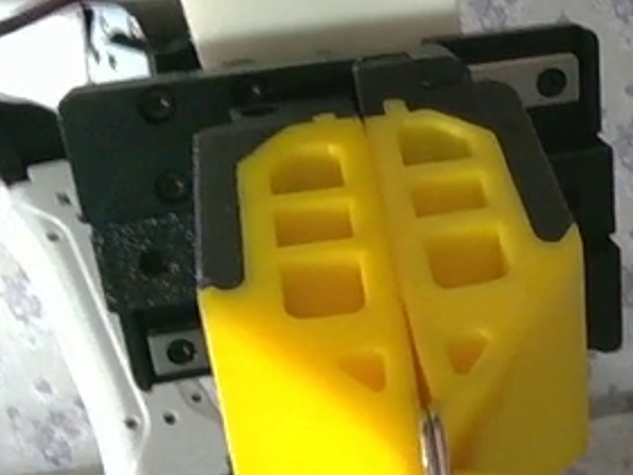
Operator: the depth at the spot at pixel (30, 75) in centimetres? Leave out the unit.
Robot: 42.4
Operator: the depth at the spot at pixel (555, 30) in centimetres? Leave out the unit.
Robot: 17.2
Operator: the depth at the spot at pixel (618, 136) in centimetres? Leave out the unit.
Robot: 73.8
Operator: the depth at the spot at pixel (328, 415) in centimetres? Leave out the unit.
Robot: 10.2
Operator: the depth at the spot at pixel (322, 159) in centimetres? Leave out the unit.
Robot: 13.5
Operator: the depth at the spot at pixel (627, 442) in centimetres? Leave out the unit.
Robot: 70.3
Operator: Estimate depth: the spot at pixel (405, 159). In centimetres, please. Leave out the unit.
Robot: 13.7
